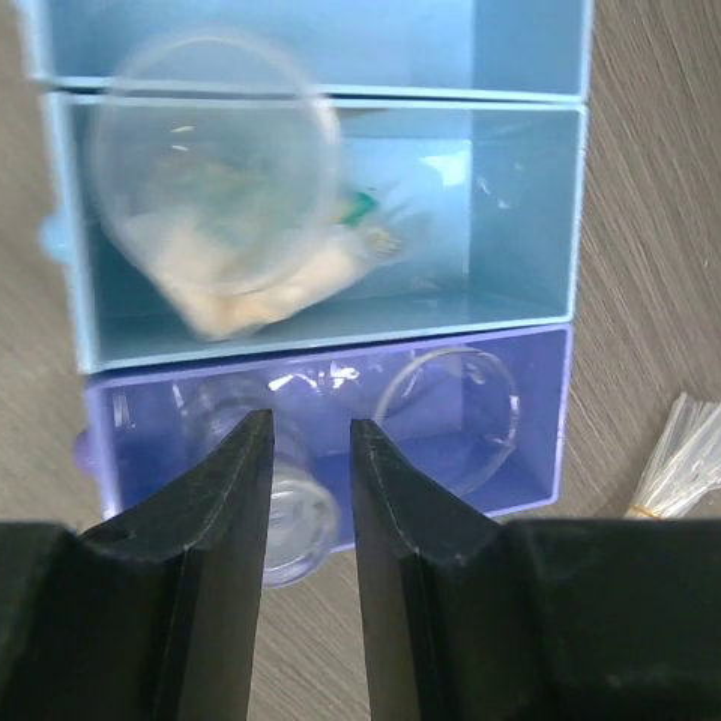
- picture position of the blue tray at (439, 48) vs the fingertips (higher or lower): Higher
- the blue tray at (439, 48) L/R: Right
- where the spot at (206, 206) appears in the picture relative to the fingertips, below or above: Above
